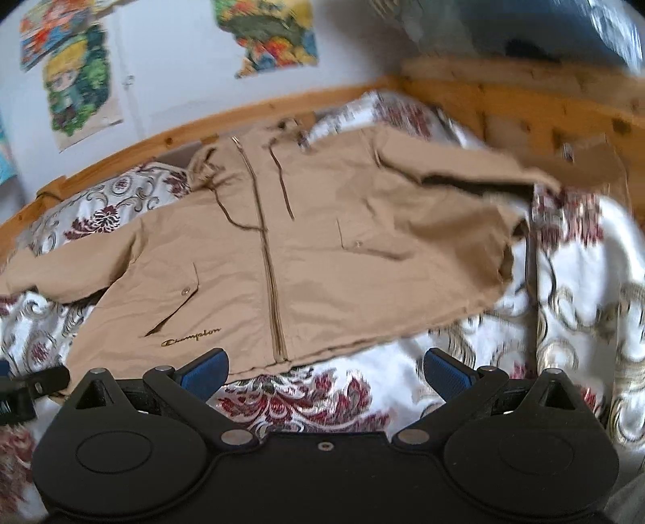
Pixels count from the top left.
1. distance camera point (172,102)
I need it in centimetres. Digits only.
65.2
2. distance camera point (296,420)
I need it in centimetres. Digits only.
20.1
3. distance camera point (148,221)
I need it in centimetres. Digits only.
53.8
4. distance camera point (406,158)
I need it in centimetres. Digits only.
41.8
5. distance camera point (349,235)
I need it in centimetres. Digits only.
40.8
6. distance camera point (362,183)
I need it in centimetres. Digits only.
47.6
